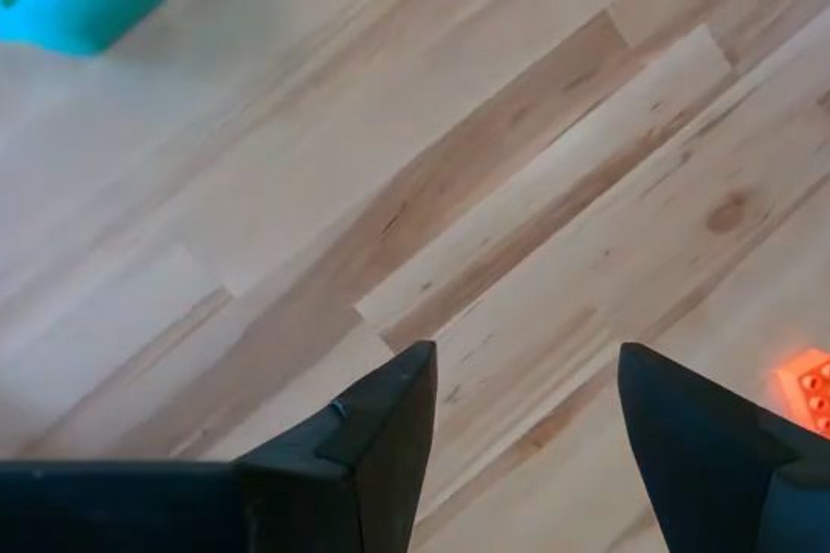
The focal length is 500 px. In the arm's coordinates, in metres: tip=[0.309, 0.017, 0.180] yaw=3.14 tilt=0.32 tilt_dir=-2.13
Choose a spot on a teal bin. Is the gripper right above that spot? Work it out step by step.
Teal bin: pixel (76, 28)
Spot straight below the gripper: (452, 288)
Gap right in the picture ≈ -0.178 m
Gap up in the picture ≈ 0.129 m
Picture right, in the arm's axes = (cos(yaw), sin(yaw)) = (cos(3.14), sin(3.14)) = (-1.000, 0.002)
Picture up, in the arm's axes = (-sin(yaw), cos(yaw)) = (-0.002, -1.000)
Move = gap right × picture right + gap up × picture up = -0.178 × (-1.000, 0.002) + 0.129 × (-0.002, -1.000) = (0.178, -0.129) m
Goal = tip + move = (0.309, 0.017) + (0.178, -0.129) = (0.487, -0.112) m
Distance to move = √(0.178² + (-0.129)²) = 0.220 m
Lined up (within 0.02 m)? 0.220 ≥ 0.02, so no
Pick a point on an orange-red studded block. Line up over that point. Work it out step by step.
Orange-red studded block: pixel (810, 377)
Spot straight below the gripper: (452, 288)
Gap right in the picture ≈ 0.235 m
Gap up in the picture ≈ -0.063 m
Picture right, in the arm's axes = (cos(yaw), sin(yaw)) = (cos(3.14), sin(3.14)) = (-1.000, 0.002)
Picture up, in the arm's axes = (-sin(yaw), cos(yaw)) = (-0.002, -1.000)
Move = gap right × picture right + gap up × picture up = 0.235 × (-1.000, 0.002) + (-0.063) × (-0.002, -1.000) = (-0.235, 0.063) m
Goal = tip + move = (0.309, 0.017) + (-0.235, 0.063) = (0.074, 0.080) m
Distance to move = √((-0.235)² + 0.063²) = 0.243 m
Lined up to begin with (within 0.02 m)? 0.243 ≥ 0.02, so no
